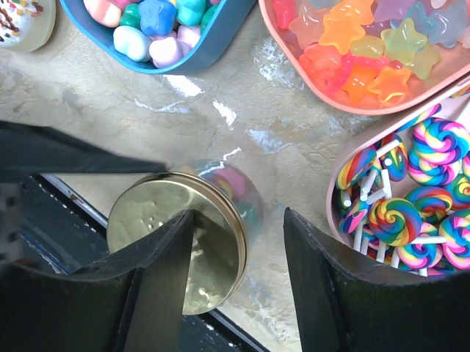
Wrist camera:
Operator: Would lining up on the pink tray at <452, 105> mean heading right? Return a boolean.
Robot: True
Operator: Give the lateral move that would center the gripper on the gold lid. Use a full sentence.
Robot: The TCP must translate sideways to align with the gold lid, by 4 cm to the left.
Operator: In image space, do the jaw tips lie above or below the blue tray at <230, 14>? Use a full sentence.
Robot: The jaw tips appear below the blue tray at <230, 14> in the 2D image.
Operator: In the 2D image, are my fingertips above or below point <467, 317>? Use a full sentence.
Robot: The fingertips appear above point <467, 317> in the 2D image.
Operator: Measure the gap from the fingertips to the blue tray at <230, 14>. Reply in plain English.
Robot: Distance from the fingertips to the blue tray at <230, 14>: 10 cm.
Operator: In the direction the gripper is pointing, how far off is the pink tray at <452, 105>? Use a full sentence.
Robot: The fingertips would come level with the pink tray at <452, 105> after a forward move of 5 cm.
